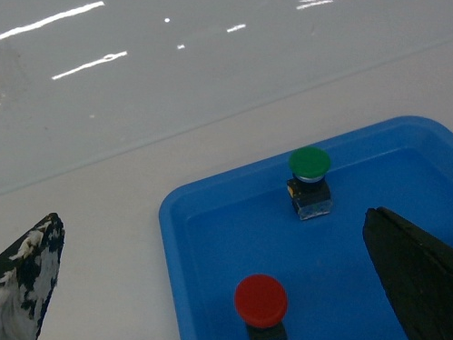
**Question:** Grasp planning: width of the round red cap?
**Answer:** ~3.7 centimeters.

**Question:** From the camera, how far is the round red cap?
**Answer:** ~26.3 centimeters.

**Question:** The round red cap at (260, 295) is how far from the shallow blue tray at (231, 225)?
**Answer:** ~13.6 centimeters.

